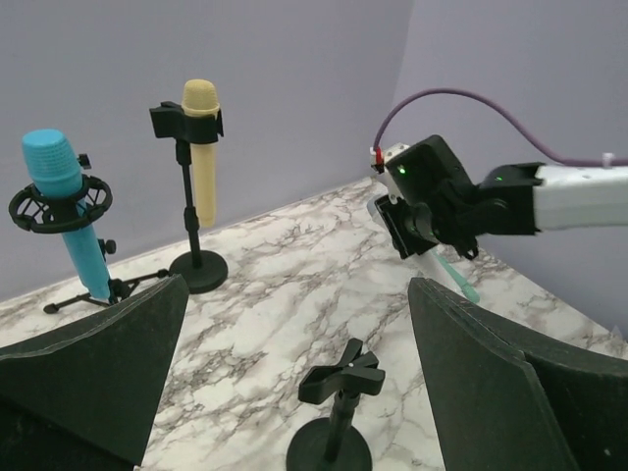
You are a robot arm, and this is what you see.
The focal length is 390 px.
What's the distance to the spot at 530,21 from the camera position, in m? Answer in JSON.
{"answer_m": 0.690}
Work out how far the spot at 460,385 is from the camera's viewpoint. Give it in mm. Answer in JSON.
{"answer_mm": 100}
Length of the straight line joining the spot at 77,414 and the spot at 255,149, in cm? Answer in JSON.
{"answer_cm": 76.6}
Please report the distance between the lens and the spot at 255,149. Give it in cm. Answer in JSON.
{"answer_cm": 80.7}
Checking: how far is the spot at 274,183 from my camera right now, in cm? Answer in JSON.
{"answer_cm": 89.0}
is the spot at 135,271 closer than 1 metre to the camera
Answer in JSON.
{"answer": true}
